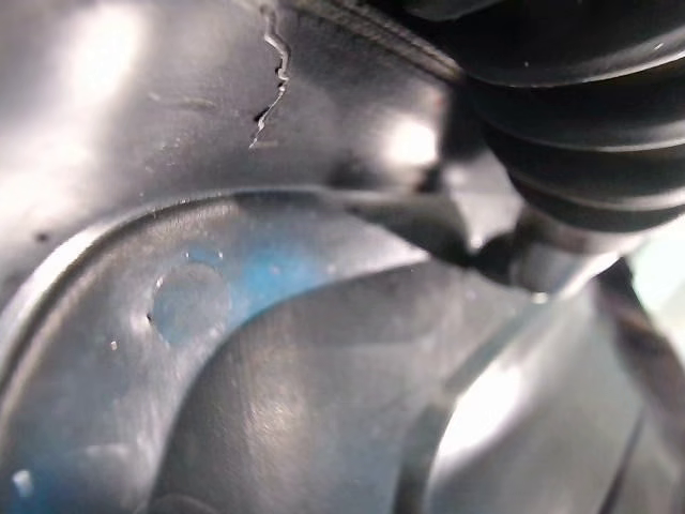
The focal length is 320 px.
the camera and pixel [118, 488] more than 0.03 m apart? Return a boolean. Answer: True
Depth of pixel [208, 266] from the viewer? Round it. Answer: 0.08 m
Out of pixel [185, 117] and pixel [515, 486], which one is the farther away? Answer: Pixel [515, 486]
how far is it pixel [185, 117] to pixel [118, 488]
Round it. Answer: 0.08 m
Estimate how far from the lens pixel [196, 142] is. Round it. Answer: 0.07 m
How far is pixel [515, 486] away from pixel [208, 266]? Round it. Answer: 0.12 m
